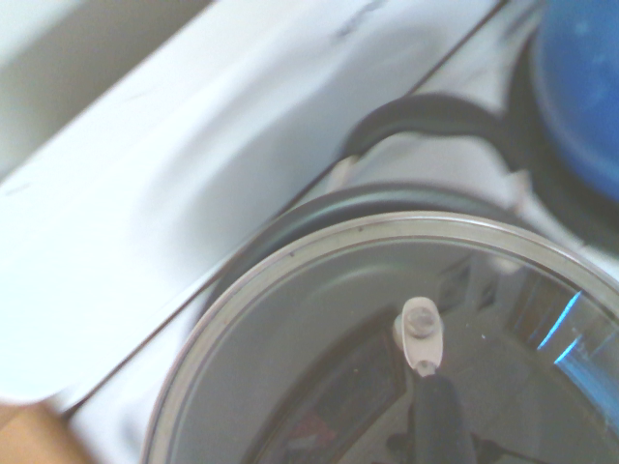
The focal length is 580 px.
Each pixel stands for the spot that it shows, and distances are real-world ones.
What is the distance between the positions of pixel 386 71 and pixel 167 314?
0.182m

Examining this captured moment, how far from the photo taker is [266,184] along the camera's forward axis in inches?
12.41

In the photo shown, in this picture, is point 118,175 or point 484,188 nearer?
point 118,175

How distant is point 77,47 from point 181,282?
0.560 feet

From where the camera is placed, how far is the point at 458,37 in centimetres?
35.6

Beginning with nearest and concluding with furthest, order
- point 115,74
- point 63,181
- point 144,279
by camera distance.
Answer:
point 63,181 → point 144,279 → point 115,74

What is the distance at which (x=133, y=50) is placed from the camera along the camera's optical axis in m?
0.369

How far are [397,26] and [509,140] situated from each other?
10.6 cm

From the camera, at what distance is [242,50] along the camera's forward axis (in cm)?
25.7

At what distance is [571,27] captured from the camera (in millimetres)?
284

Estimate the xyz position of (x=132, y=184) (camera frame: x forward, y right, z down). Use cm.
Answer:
(25.3, -7.6, -1.8)

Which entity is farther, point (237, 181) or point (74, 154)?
point (237, 181)

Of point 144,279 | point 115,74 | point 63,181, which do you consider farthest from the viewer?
point 115,74

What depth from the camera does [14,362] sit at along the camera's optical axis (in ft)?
0.884

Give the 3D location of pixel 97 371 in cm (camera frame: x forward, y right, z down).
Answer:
(31.6, -11.4, 7.8)

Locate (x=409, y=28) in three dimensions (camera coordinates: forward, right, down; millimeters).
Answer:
(316, 53, -106)

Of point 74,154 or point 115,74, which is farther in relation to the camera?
point 115,74

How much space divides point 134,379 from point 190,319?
0.141ft

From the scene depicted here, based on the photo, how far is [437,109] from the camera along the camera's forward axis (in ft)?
0.780

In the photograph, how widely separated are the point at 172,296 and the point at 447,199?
7.11 inches

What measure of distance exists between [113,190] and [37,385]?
0.113m

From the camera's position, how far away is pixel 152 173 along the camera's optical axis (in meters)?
0.256

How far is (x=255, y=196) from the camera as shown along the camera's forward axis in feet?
1.034
